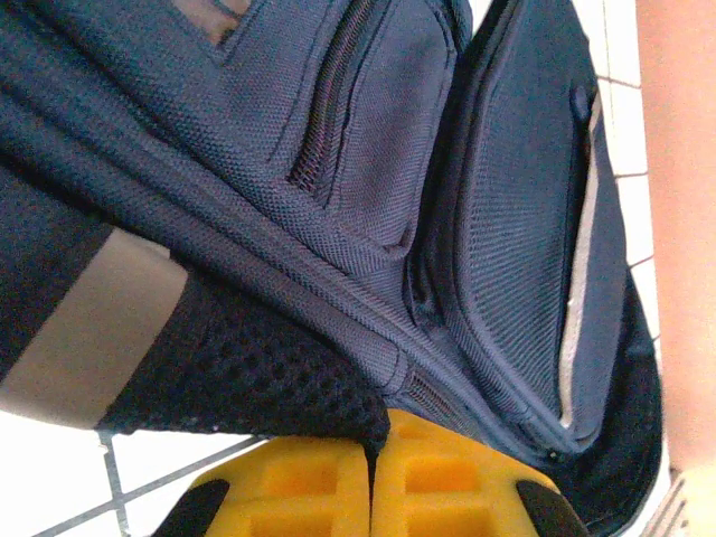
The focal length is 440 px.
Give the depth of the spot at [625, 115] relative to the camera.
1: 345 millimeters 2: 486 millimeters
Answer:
2
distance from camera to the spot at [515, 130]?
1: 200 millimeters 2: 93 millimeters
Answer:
1
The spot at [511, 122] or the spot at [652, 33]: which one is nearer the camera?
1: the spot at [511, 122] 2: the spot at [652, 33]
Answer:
1
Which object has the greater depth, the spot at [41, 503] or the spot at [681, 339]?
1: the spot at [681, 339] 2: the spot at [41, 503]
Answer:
1
